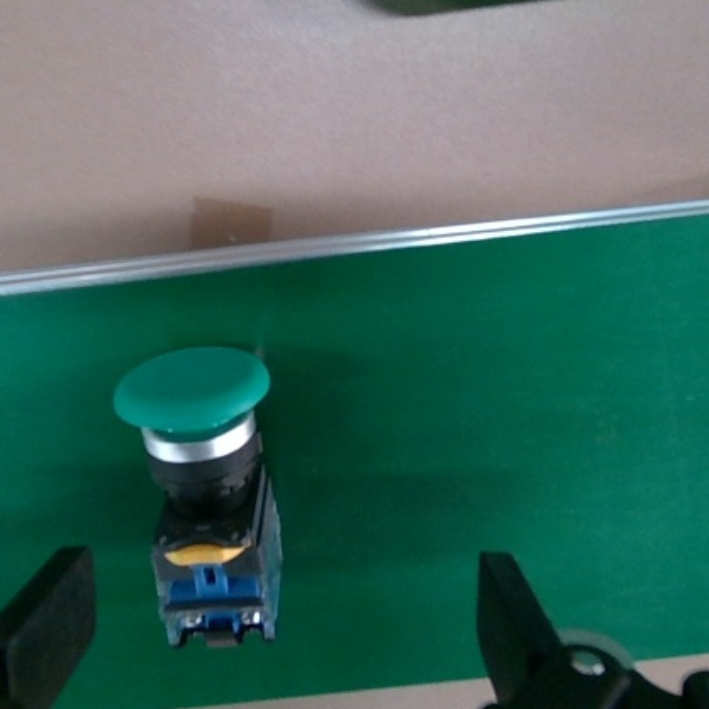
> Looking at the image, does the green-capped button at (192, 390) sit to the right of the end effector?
Nope.
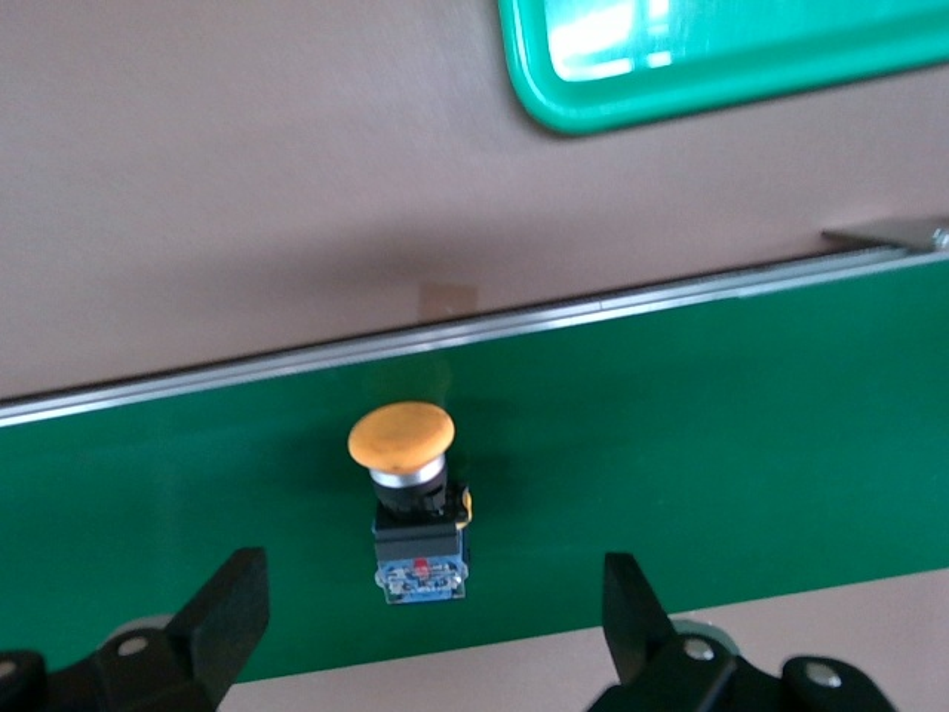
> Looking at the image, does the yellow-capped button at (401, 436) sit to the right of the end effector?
Nope.
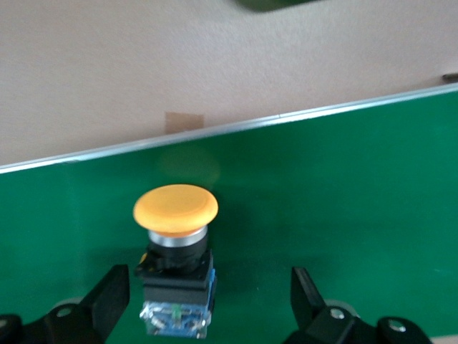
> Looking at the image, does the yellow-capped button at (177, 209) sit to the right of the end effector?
Nope.
